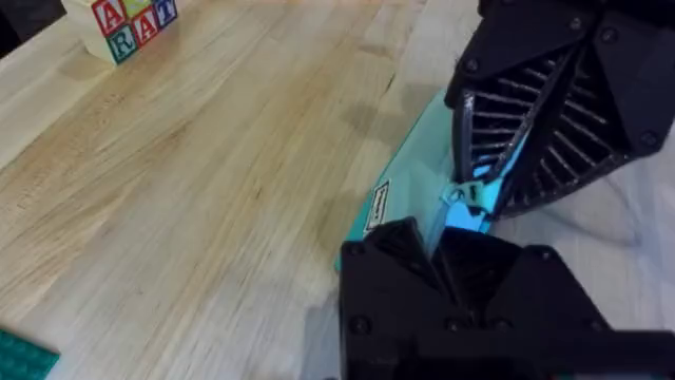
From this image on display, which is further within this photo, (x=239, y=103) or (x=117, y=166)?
(x=239, y=103)

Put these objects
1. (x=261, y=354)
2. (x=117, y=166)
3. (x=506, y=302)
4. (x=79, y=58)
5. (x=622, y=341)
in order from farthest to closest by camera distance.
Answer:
1. (x=79, y=58)
2. (x=117, y=166)
3. (x=261, y=354)
4. (x=506, y=302)
5. (x=622, y=341)

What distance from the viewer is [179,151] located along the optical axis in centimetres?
30.2

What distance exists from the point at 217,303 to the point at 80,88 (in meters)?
0.23

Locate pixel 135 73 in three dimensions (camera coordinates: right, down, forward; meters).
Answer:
(-0.177, -0.107, 0.342)

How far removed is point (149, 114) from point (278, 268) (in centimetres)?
17.5

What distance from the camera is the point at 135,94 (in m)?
0.33

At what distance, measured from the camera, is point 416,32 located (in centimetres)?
42.2

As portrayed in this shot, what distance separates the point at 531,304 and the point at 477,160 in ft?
0.25

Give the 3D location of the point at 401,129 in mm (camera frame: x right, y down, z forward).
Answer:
(59, -57, 340)

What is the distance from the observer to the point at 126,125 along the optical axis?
31.0 centimetres

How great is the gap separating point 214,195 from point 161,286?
73mm

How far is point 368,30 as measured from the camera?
1.362 ft

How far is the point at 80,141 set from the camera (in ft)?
0.97

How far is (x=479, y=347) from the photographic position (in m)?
0.09

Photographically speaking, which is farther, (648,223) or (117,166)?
(648,223)

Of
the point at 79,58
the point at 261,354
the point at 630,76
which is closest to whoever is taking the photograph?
the point at 630,76

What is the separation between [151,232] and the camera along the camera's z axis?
0.863 feet

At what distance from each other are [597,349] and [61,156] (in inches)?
13.30

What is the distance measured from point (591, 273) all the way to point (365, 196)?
0.17 m

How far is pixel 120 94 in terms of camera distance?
1.074 feet

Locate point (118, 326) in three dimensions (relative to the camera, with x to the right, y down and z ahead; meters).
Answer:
(-0.128, 0.079, 0.229)

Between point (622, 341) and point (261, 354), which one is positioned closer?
point (622, 341)
